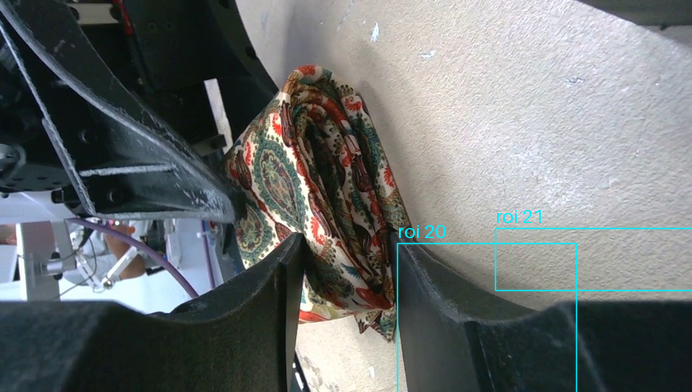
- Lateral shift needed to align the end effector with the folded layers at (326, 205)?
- Left 0.3 inches.
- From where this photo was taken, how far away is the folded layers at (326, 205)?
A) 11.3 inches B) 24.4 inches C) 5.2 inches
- C
